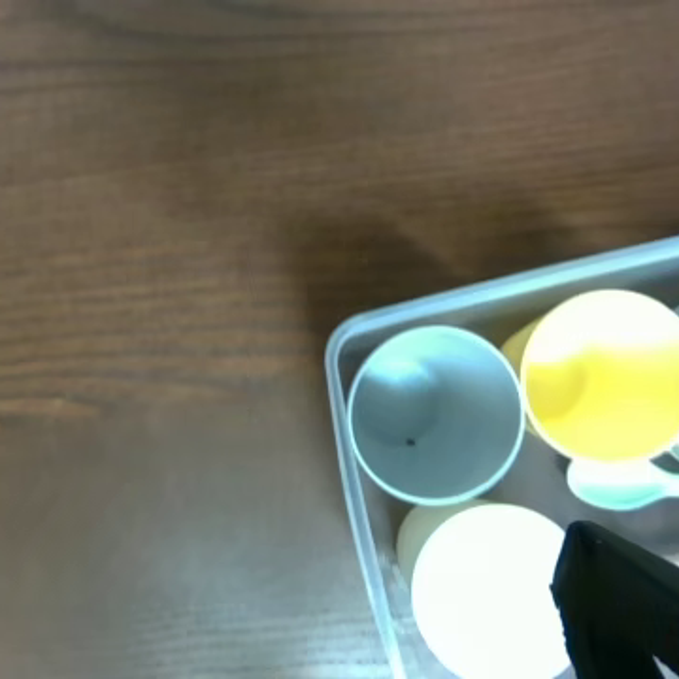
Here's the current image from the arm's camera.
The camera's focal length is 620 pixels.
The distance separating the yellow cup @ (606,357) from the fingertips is 244 millimetres.
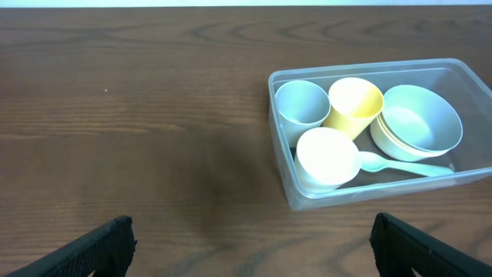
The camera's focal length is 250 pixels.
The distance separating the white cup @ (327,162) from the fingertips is 219 millimetres.
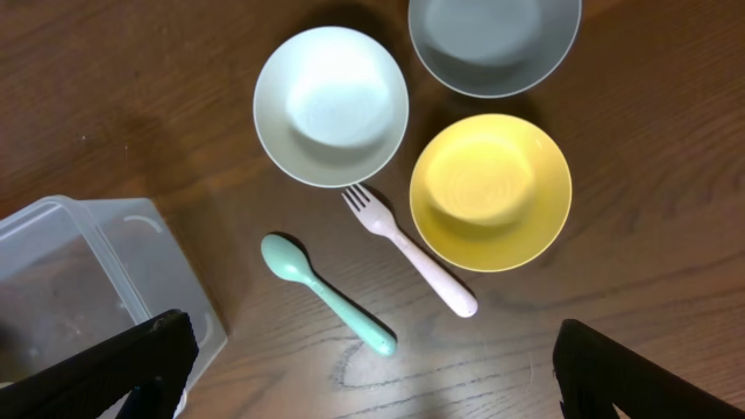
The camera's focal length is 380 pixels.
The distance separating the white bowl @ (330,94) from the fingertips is 271 millimetres.
